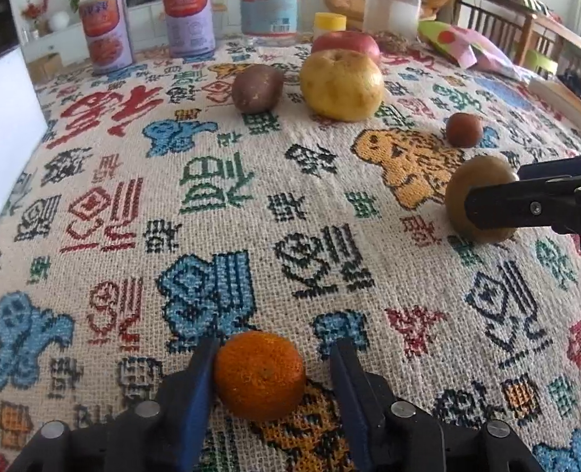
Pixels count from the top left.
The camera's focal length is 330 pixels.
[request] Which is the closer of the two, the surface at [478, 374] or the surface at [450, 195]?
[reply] surface at [478, 374]
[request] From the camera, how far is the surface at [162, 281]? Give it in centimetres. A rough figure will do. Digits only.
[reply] 14
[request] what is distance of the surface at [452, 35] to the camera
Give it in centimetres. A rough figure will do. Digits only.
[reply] 39
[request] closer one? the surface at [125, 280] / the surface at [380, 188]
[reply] surface at [125, 280]
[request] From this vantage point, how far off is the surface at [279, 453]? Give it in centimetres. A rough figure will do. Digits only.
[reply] 10
